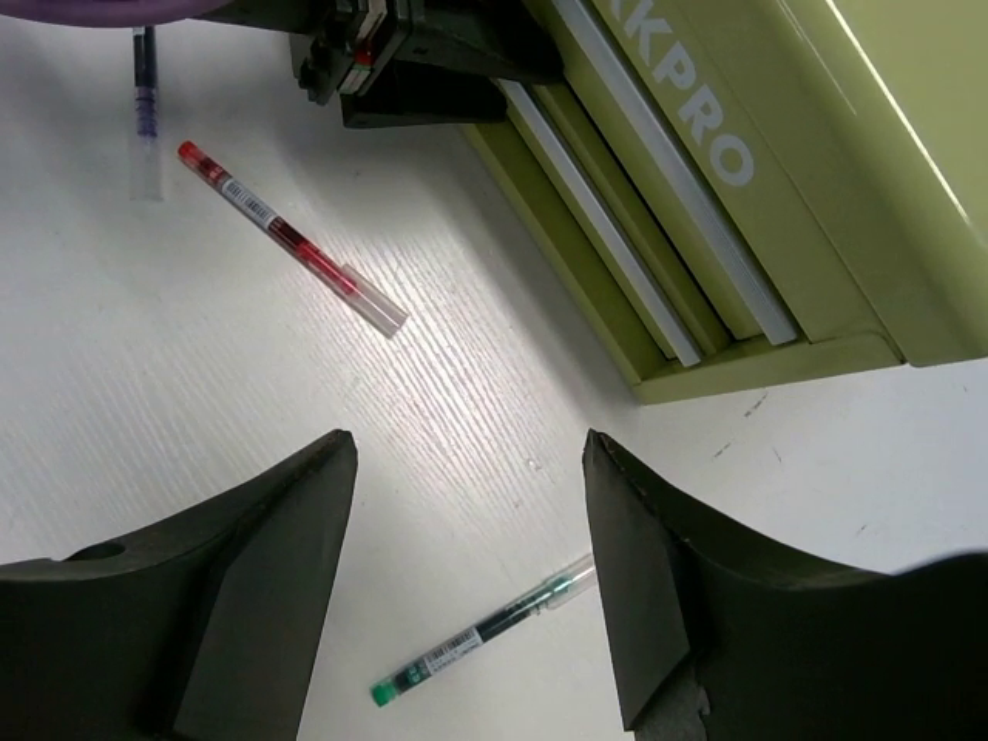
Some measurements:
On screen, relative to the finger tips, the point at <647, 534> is lower.
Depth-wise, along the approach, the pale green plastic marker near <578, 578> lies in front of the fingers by 4.2 centimetres.
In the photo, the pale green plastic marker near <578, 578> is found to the right of the gripper.
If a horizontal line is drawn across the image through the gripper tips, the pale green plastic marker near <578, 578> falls below it.
